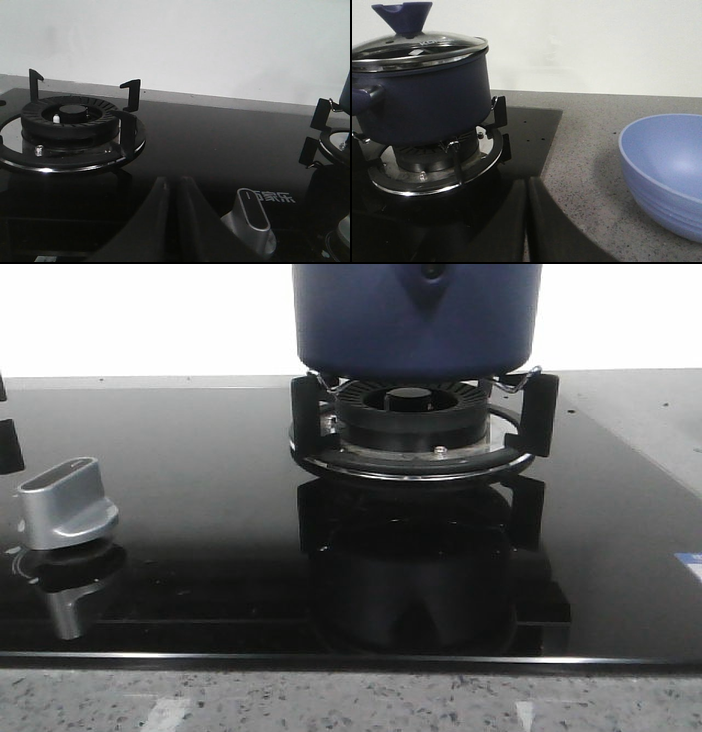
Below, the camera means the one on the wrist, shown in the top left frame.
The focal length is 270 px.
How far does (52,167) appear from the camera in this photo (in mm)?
263

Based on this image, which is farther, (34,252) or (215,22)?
(215,22)

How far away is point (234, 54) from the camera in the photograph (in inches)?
22.99

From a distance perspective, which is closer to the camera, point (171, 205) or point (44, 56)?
point (171, 205)

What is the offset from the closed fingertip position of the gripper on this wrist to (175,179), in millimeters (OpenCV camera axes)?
(0, 29, 163)

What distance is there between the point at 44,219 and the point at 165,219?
165 mm

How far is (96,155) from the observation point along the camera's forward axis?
285 millimetres

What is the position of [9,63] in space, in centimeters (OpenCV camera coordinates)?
(-34.9, -11.9, 57.4)

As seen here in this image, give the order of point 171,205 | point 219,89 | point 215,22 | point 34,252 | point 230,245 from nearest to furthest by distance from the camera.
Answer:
point 230,245, point 34,252, point 171,205, point 215,22, point 219,89

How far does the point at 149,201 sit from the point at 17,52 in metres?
0.598

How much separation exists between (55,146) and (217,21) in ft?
1.360

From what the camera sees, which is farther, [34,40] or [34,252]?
[34,40]

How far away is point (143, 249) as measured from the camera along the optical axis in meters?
0.064

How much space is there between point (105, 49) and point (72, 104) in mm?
248

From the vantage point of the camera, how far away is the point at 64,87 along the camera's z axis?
549mm

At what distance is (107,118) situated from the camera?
12.75 inches

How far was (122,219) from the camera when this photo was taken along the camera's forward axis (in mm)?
218

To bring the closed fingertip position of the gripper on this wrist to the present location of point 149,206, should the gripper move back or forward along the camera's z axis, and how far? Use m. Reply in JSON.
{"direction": "back", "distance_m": 0.030}

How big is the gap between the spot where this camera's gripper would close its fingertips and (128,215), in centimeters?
12.2

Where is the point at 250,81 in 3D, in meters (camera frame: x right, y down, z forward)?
(0.169, -0.087, 0.609)

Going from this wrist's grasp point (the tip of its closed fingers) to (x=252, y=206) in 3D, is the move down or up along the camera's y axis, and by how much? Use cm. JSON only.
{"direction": "down", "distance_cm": 2.7}

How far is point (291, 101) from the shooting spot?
0.630 metres

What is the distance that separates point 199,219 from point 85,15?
21.72 inches

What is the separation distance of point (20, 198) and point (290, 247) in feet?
0.729

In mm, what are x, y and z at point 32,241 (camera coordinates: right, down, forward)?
(-100, 85, 189)

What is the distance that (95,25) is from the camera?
0.549m

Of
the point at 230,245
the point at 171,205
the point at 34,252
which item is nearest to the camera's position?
the point at 230,245
